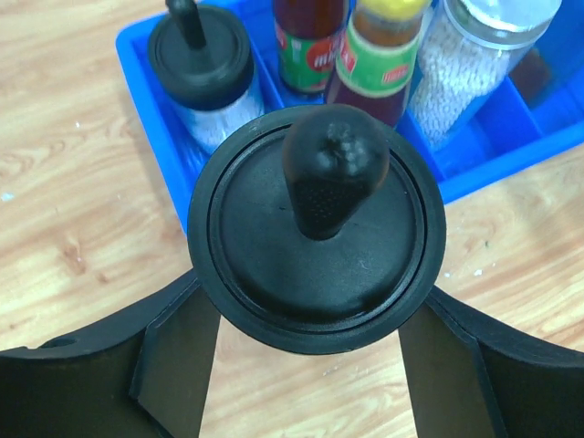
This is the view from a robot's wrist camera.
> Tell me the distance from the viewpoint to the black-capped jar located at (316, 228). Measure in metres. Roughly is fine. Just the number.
0.08
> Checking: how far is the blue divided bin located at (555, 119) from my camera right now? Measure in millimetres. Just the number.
338
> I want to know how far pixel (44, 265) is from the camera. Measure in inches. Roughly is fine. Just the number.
13
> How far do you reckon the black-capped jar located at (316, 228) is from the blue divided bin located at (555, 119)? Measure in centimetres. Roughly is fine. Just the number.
36
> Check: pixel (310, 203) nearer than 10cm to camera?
yes
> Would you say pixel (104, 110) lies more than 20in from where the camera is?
no
